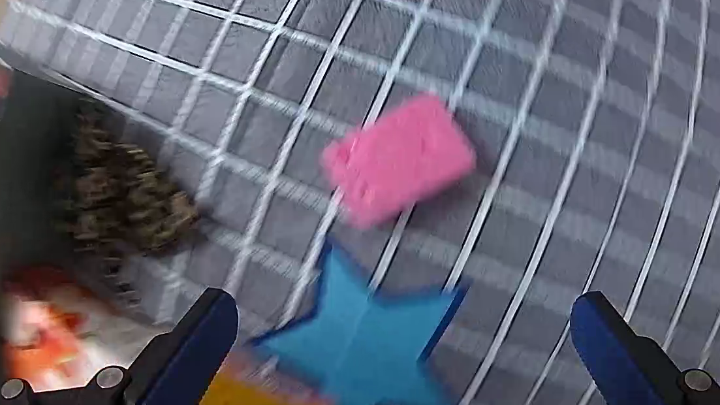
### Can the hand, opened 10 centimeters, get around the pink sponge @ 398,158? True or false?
True

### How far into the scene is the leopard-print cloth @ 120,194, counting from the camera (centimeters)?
Maybe 19.2 centimeters.

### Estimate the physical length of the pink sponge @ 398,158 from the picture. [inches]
About 2.8 inches, I think.

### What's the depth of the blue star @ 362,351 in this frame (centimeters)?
About 21.6 centimeters.

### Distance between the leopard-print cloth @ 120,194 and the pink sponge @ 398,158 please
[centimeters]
It comes to 16.3 centimeters.

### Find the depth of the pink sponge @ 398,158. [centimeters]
20.1 centimeters or so.

